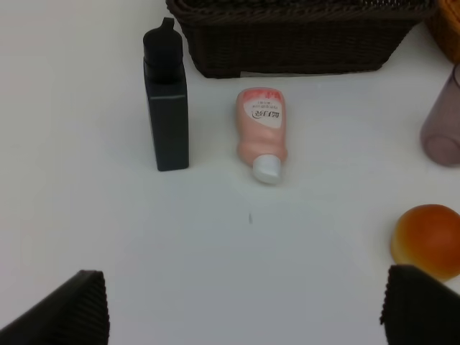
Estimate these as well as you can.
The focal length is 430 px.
Is the gripper going to be short of the red-orange fruit even after moving 10 inches in the direction it points?
[A] Yes [B] No
-> [B] No
how far ahead along the gripper direction is the dark brown basket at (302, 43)
[A] 22.6 inches [B] 31.8 inches [C] 16.1 inches [D] 44.6 inches
-> [C] 16.1 inches
Determine whether the gripper is lined up with the dark brown basket to a tolerance of 1 inch.
[A] Yes [B] No
-> [B] No
Along the tool's pointing axis, how far past the tip is the pink tube?
[A] 31.7 inches [B] 12.8 inches [C] 20.1 inches [D] 8.1 inches
-> [B] 12.8 inches
How far forward until the jaws are level with the dark green pump bottle?
[A] 44.4 inches [B] 16.9 inches [C] 10.5 inches [D] 27.4 inches
-> [C] 10.5 inches
Suppose you drive the end effector forward by 6 inches. Would you still come up short of the purple cup?
[A] No [B] Yes
-> [B] Yes
